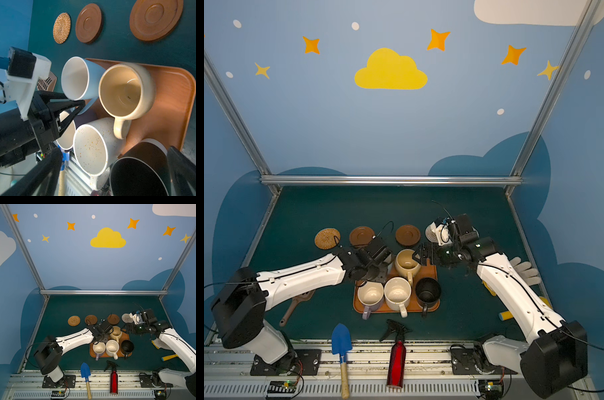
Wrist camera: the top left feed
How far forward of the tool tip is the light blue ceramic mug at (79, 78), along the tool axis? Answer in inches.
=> 7.2 in
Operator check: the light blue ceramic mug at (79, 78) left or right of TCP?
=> left
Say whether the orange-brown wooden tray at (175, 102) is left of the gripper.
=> no
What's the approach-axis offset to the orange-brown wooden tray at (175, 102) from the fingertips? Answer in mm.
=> 122 mm
